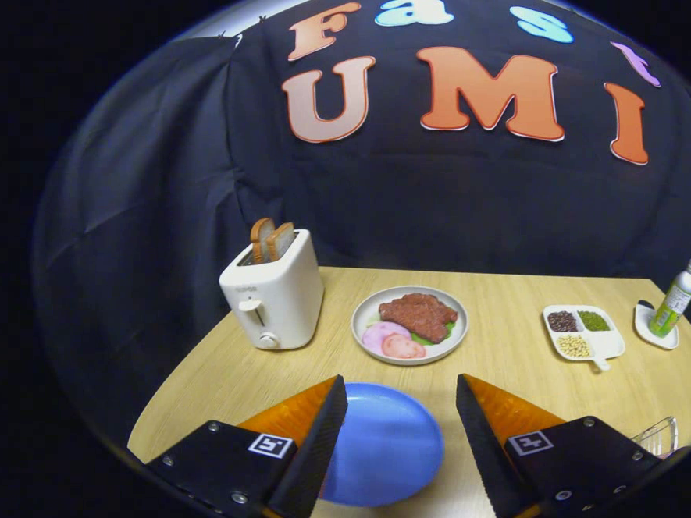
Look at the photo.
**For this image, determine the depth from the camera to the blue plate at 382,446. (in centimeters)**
21.3 centimeters

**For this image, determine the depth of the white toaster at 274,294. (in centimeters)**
35.2 centimeters

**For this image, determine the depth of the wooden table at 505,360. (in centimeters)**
29.5 centimeters

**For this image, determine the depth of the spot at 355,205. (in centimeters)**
70.6 centimeters

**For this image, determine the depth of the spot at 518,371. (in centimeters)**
26.7 centimeters

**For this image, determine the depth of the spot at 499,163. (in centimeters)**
47.5 centimeters

